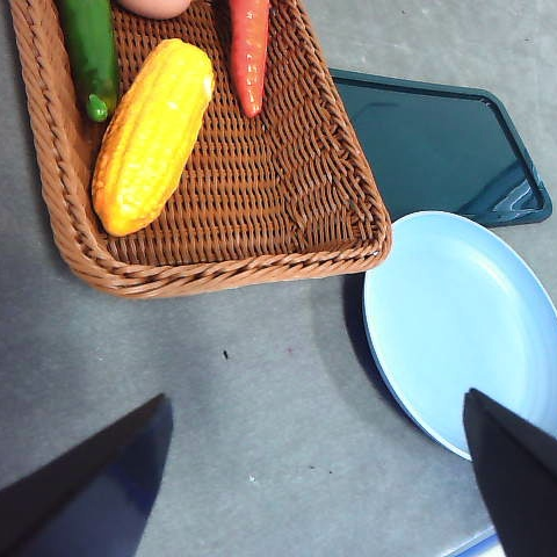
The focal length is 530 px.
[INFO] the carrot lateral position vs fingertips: Left 5 centimetres.
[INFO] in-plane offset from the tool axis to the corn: Left 9 centimetres and up 4 centimetres.
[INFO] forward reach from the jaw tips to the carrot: 30 centimetres.
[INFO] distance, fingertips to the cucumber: 29 centimetres.
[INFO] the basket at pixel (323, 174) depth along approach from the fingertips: 26 centimetres.
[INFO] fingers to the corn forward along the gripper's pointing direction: 19 centimetres.
